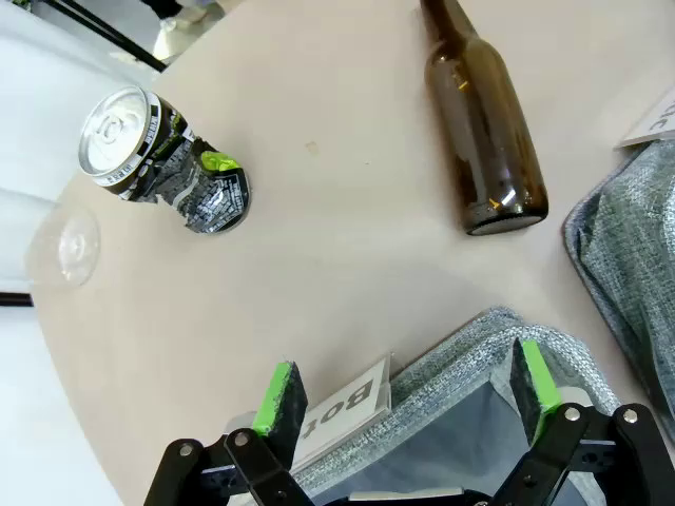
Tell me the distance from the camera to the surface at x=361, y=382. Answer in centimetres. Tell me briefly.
Roughly 22.9 cm from the viewpoint.
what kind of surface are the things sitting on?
a plain beige tabletop
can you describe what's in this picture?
a robot gripper with green-tipped fingers is over a beige table holding a brown glass bottle, a crumpled black can and gray fabric bins with white labels.
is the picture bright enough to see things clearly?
yes, it's bright and fairly clear
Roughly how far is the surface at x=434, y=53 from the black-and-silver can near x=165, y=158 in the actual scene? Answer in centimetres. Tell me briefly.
Looks like 17.6 cm.
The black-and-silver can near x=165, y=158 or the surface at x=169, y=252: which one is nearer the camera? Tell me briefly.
Going with the black-and-silver can near x=165, y=158.
